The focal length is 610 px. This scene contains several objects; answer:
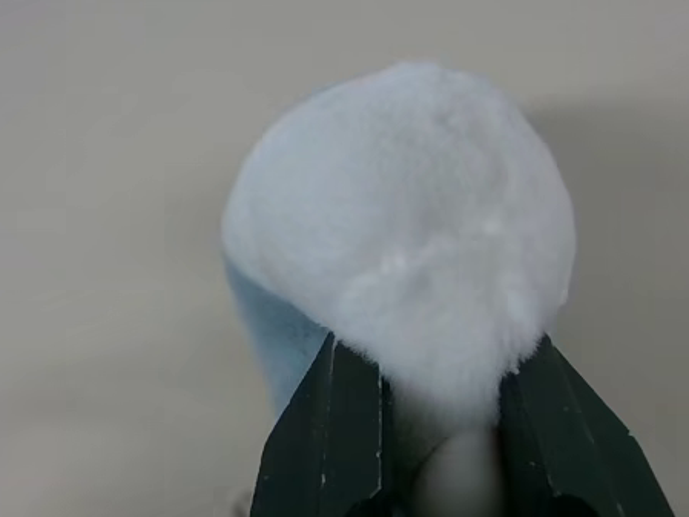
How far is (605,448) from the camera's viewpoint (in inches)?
2.50

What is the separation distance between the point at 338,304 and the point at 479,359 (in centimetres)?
1.8

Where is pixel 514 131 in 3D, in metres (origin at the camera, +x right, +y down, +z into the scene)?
(0.022, -0.017, 0.079)

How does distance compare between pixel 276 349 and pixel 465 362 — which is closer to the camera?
pixel 465 362

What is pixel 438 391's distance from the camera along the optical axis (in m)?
0.069

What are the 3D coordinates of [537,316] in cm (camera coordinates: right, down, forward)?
(2.3, 0.7, 7.2)

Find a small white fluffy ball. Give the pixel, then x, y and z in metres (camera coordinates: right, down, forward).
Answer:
(407, 237), at (0.007, -0.003, 0.072)

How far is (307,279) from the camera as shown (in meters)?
0.077

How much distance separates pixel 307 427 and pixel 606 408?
0.033 meters

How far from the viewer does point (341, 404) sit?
0.219 ft

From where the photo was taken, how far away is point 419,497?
69 mm

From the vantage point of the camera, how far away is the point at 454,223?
72mm

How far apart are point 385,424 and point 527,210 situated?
0.031 meters

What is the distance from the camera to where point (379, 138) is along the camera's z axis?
76 mm

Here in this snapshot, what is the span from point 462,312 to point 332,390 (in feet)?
0.057

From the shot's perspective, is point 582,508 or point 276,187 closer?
point 582,508

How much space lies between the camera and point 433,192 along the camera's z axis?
2.88 inches
